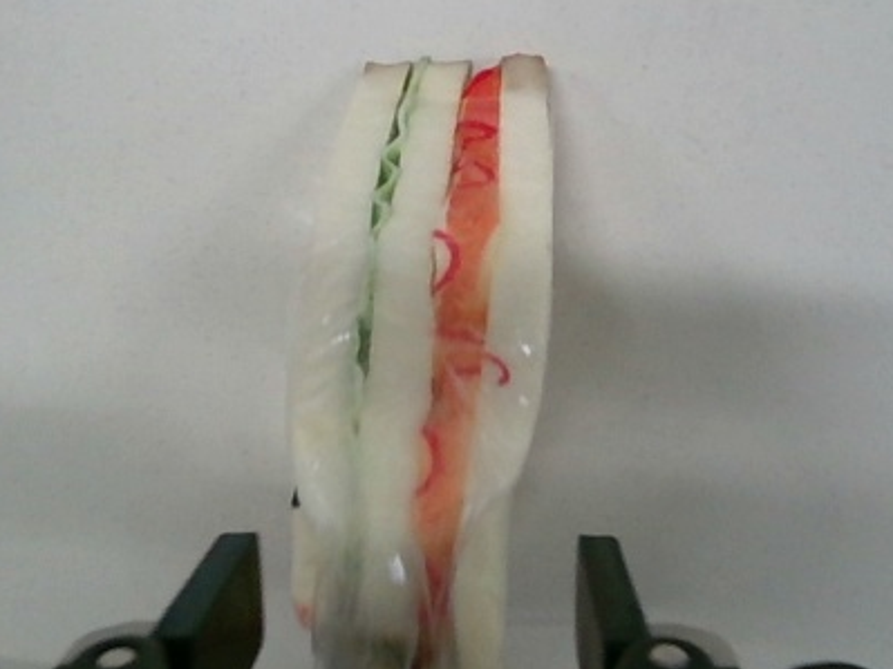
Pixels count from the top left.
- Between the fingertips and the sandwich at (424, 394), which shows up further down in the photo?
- the fingertips
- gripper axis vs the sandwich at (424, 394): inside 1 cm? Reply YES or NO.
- NO
